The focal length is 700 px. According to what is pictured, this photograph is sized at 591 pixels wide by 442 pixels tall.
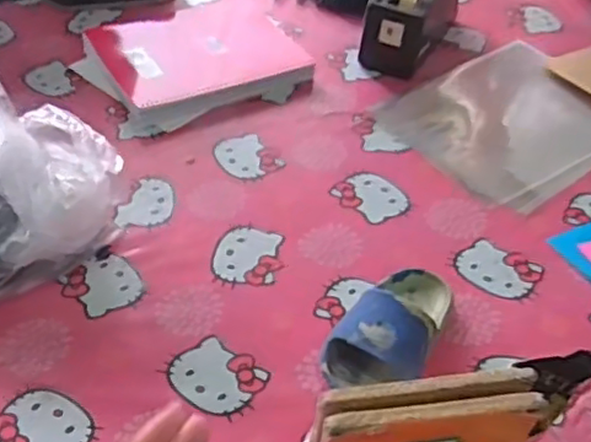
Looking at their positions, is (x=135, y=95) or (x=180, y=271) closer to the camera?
(x=180, y=271)

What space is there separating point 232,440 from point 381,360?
0.145 m

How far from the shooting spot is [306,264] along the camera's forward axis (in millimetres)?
724

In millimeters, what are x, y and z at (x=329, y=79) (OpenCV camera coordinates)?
(43, -189, 977)

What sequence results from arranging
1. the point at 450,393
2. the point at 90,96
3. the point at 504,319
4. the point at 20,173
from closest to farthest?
the point at 450,393 → the point at 20,173 → the point at 504,319 → the point at 90,96

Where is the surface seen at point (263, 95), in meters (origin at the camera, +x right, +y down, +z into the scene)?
(-0.045, -0.162, 0.936)

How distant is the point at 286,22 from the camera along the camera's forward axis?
1.074 meters

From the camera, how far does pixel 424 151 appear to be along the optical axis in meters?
0.887

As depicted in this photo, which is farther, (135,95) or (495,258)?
(135,95)

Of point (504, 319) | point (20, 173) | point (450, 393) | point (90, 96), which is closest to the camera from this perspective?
point (450, 393)

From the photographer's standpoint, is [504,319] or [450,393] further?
[504,319]

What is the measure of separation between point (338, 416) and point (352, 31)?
73.4cm

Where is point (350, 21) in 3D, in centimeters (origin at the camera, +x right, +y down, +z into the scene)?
(7.9, -29.4, 109.0)

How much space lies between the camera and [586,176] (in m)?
0.885

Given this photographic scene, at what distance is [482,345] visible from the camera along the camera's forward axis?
26.39 inches

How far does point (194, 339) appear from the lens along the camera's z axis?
637 mm

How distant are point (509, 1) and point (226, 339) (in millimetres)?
826

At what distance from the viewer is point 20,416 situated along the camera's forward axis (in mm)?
563

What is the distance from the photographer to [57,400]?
1.897 feet

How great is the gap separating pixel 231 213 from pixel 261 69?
0.277m

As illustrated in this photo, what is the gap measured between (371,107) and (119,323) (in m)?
0.466

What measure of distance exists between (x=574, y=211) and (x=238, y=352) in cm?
43.6
